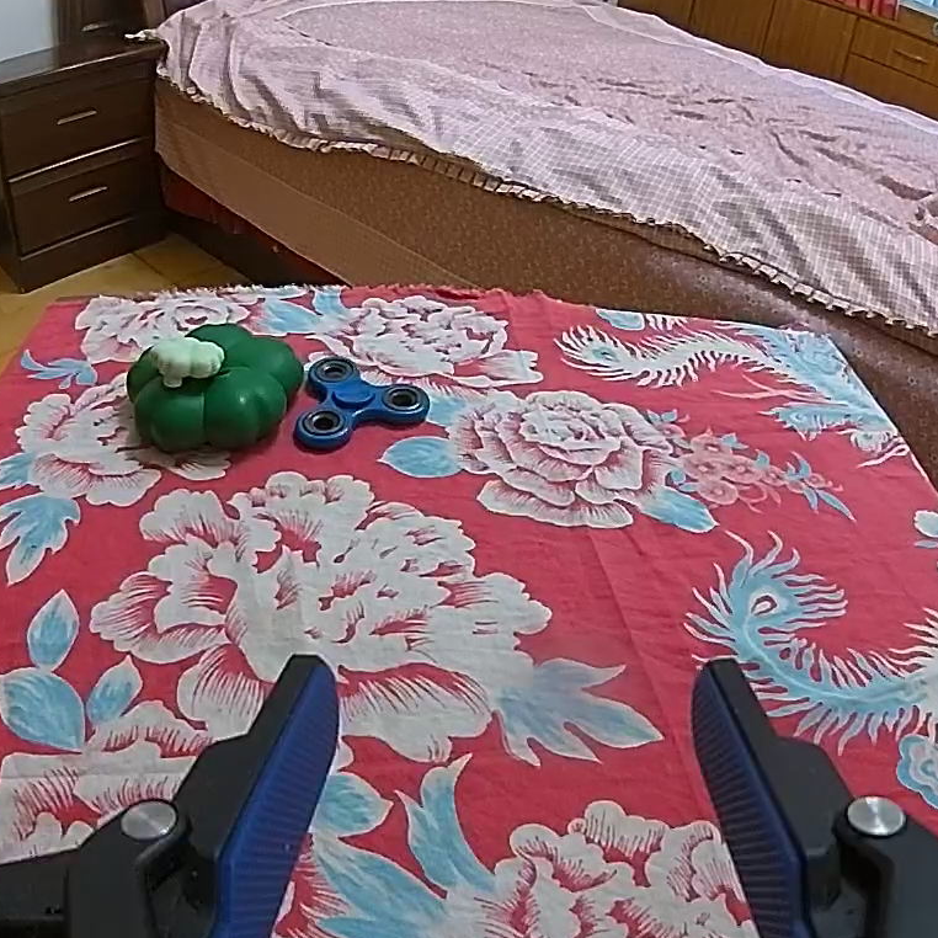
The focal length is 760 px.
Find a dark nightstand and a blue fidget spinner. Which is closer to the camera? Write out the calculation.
Dark nightstand: at (65, 154), depth ≈ 135.0 cm
Blue fidget spinner: at (360, 404), depth ≈ 38.4 cm
Comparison: 38.4 < 135.0
Closer: blue fidget spinner
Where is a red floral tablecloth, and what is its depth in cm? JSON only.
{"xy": [409, 550], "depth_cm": 32.6}
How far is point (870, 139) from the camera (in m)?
1.44
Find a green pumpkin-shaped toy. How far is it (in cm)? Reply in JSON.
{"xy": [213, 388], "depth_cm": 35.0}
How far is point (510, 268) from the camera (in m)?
1.04
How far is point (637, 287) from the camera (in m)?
0.93
